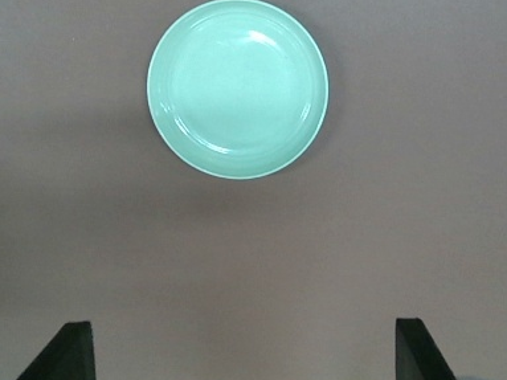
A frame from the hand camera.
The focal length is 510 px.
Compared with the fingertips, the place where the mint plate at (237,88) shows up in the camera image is higher.
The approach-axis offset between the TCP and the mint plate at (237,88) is 16.9 inches.
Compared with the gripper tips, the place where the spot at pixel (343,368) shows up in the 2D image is lower.
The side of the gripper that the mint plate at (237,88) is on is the left.
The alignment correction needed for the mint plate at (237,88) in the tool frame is 1.2 inches to the left and 2.8 inches up.
